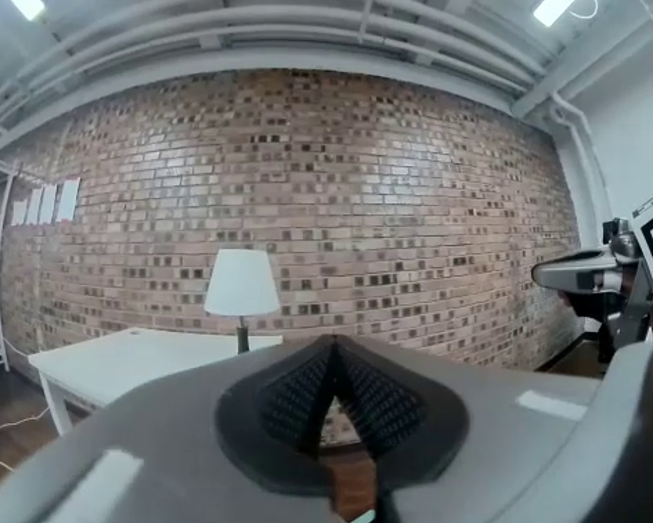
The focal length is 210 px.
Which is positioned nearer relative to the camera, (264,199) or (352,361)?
(352,361)

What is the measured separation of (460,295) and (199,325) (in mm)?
1404

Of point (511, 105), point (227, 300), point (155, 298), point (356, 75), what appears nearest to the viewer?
point (227, 300)

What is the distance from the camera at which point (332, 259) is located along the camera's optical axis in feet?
3.348

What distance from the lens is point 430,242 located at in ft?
3.599

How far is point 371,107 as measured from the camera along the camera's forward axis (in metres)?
1.099

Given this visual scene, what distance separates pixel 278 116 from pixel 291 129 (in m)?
0.119

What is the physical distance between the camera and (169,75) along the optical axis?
0.921 m

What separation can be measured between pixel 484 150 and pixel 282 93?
1517mm

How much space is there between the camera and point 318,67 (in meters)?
1.065

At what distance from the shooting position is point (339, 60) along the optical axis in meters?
1.090

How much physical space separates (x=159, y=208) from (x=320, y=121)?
1.021 m

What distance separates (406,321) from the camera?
1.055m

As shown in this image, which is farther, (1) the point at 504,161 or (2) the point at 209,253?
(1) the point at 504,161

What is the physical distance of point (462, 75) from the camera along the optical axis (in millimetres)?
1261

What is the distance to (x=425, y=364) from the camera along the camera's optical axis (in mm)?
78

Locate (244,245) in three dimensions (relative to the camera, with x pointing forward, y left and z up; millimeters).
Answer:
(969, 396, 71)

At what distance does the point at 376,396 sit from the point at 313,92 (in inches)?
58.38

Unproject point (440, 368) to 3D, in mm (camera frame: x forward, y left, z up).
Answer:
(73, -44, -43)

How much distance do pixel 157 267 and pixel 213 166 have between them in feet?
1.977

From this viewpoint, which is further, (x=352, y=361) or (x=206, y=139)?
(x=206, y=139)

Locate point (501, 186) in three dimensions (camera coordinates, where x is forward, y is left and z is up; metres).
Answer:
(1.212, -1.312, 0.527)

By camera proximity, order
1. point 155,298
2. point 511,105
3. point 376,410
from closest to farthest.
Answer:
point 376,410 → point 155,298 → point 511,105
